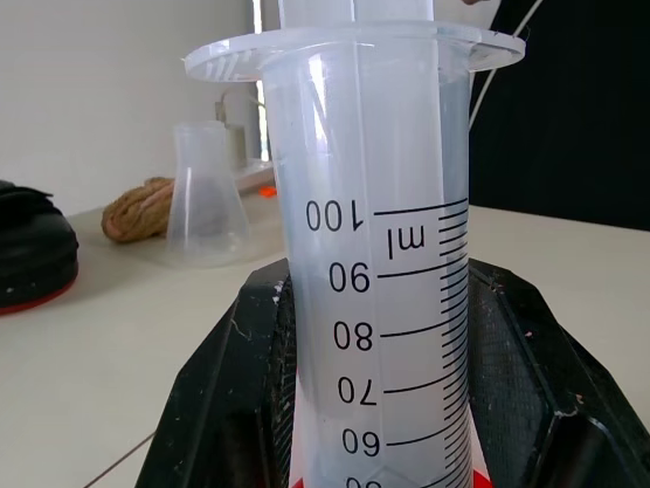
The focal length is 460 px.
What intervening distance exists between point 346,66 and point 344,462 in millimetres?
69

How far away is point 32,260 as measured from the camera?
0.365 metres

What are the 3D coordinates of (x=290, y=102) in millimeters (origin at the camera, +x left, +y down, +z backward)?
(6, -23, -75)

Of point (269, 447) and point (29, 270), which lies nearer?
point (269, 447)

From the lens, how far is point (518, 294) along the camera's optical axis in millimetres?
76

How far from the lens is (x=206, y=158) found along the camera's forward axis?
1.419 ft

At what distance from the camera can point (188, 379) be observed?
0.211 ft

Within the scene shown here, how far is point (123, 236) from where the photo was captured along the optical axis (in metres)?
0.486

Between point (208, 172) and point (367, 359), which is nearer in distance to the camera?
point (367, 359)

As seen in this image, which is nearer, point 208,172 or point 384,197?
point 384,197

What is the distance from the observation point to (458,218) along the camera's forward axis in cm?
7.8

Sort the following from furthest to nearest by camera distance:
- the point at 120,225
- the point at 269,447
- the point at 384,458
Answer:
the point at 120,225 > the point at 384,458 > the point at 269,447

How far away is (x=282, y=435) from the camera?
0.068 meters

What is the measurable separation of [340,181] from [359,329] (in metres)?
0.024

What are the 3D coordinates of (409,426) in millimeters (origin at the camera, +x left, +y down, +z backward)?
(-15, 32, -80)

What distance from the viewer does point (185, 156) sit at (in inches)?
16.94

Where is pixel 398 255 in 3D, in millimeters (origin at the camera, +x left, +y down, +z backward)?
(-11, 2, -73)

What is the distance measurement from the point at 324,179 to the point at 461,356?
0.041 metres

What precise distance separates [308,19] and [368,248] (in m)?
0.040

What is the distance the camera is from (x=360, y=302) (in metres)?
0.075

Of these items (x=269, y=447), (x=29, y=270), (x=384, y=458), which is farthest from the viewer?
(x=29, y=270)

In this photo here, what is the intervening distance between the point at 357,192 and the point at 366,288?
1.5 cm

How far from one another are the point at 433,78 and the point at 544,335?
4.3 centimetres
